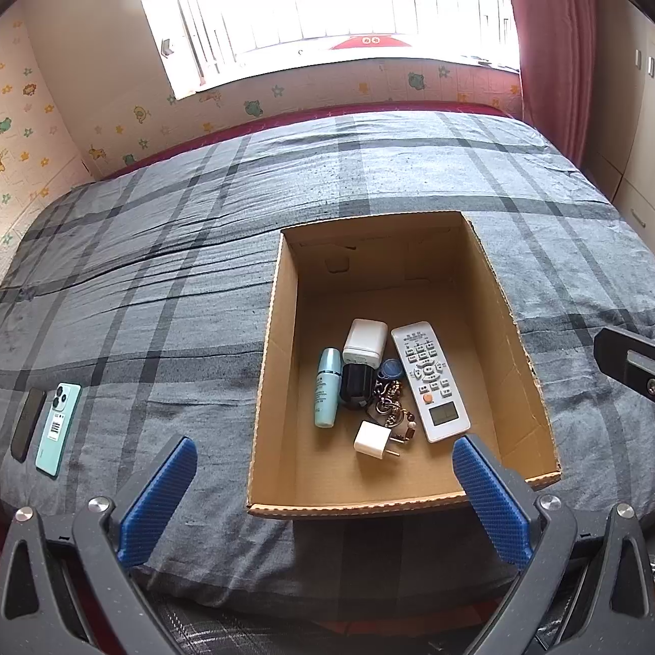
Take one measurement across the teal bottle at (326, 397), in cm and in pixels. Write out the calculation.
Actual span: about 9.0 cm
Edges: (323, 428), (331, 347)
Span in pixels = sqrt((331 - 323)^2 + (428 - 347)^2) = 81 px
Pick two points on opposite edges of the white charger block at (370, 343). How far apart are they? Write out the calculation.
Actual span: about 4.2 cm
Edges: (346, 338), (384, 347)
Span in pixels = sqrt((384 - 346)^2 + (347 - 338)^2) = 39 px
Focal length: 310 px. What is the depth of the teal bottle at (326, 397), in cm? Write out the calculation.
Depth = focal length * actual span / span in pixels = 310 * 9.0 / 81 = 34.4 cm
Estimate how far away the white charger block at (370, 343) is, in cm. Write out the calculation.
Depth = focal length * actual span / span in pixels = 310 * 4.2 / 39 = 33.4 cm
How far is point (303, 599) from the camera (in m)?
0.22
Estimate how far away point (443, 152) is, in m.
0.60
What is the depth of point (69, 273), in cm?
62.6
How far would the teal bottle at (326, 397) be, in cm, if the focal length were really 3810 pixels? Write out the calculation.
Depth = focal length * actual span / span in pixels = 3810 * 9.0 / 81 = 423.3 cm
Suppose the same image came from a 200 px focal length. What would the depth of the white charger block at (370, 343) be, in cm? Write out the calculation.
Depth = focal length * actual span / span in pixels = 200 * 4.2 / 39 = 21.5 cm
